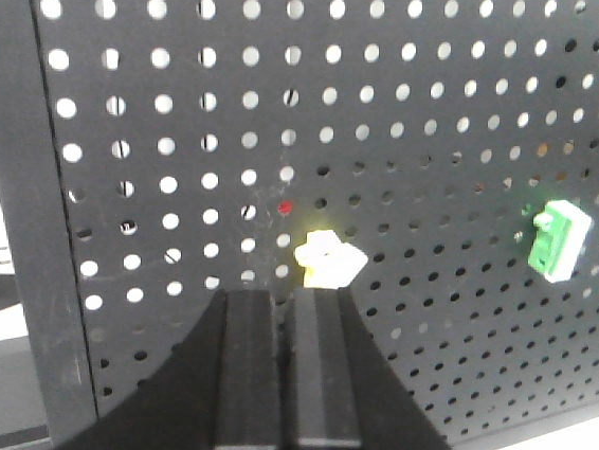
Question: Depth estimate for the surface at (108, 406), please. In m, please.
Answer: About 0.239 metres.

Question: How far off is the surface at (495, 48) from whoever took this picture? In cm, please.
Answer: 22.1 centimetres, roughly.

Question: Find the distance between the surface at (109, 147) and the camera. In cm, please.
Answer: Its depth is about 18.7 centimetres.

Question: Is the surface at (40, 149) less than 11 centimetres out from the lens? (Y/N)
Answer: N

